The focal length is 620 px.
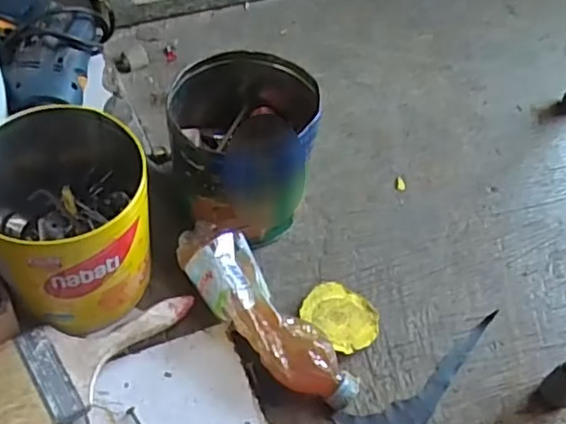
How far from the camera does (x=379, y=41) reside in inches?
35.21

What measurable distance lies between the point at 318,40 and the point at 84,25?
32.0 cm

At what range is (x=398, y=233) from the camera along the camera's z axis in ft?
2.351

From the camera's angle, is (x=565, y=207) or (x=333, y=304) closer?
(x=333, y=304)

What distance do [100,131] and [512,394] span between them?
1.561 feet

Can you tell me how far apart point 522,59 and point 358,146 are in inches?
12.32

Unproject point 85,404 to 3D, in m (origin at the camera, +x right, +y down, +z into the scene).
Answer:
(-0.168, 0.164, 0.521)

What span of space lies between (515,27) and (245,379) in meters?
0.689

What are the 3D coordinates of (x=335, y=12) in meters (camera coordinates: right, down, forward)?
(0.076, -0.291, 0.912)

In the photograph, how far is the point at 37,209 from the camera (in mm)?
616

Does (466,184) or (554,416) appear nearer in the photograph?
(554,416)

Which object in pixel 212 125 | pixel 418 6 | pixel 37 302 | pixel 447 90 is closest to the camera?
pixel 37 302

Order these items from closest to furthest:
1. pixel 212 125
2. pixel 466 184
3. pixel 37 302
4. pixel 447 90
pixel 37 302 → pixel 212 125 → pixel 466 184 → pixel 447 90

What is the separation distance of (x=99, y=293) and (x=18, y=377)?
96 millimetres

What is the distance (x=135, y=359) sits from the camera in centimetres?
57.8

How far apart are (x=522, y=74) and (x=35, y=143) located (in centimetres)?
66.5

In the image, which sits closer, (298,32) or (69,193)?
(69,193)

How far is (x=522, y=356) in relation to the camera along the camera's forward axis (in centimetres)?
64.3

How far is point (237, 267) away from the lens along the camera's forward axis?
604 millimetres

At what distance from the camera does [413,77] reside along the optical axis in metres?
0.861

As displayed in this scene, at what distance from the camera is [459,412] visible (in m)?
0.601

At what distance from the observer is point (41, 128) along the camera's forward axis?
59.1cm

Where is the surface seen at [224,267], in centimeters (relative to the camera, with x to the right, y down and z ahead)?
(-5.7, 5.4, 59.6)
